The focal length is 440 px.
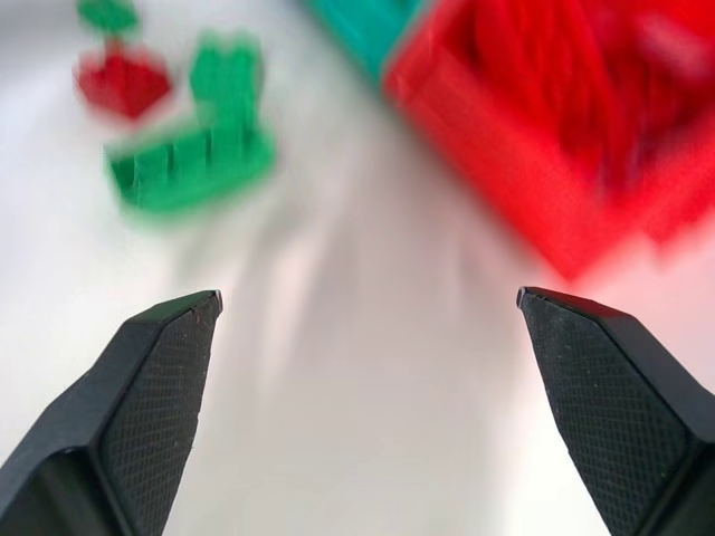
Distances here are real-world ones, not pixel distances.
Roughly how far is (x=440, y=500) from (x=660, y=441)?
3.19 inches

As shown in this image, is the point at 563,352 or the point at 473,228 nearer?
the point at 563,352

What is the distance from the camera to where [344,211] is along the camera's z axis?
19.0cm

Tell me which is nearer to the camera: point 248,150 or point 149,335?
point 149,335

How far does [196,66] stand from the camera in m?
0.216

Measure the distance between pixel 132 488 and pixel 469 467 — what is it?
0.099 m

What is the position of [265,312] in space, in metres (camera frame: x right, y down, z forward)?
(-0.032, 0.017, 0.165)

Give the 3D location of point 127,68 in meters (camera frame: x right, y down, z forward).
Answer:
(-0.105, -0.093, 0.207)

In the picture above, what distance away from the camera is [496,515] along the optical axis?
4.80 inches

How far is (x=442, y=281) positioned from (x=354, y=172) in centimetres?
6.7

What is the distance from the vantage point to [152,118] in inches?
8.42

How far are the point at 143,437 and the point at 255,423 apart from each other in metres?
0.078

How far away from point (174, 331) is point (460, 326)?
0.107 m

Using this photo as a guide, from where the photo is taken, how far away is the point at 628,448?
66 mm

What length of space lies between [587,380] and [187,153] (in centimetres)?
15.8

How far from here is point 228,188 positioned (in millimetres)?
180

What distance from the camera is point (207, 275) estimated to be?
6.85 inches

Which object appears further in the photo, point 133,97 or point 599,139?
point 133,97

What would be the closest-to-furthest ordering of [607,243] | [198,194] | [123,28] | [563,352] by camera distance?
[563,352] → [607,243] → [198,194] → [123,28]

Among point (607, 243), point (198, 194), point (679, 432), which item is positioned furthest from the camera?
point (198, 194)

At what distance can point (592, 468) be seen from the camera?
0.074m

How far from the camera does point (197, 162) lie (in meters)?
0.174

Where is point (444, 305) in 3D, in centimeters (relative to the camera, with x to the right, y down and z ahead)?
(3.4, 1.4, 16.3)
